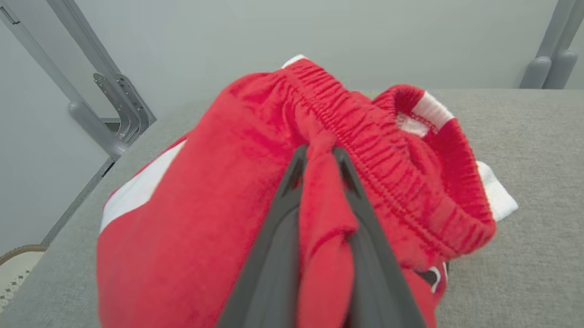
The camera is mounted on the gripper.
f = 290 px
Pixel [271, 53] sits 22.8 inches from the camera.
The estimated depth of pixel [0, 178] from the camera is 20.7 inches.
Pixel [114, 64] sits 26.8 inches from the camera.
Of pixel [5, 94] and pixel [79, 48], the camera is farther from pixel [79, 48].
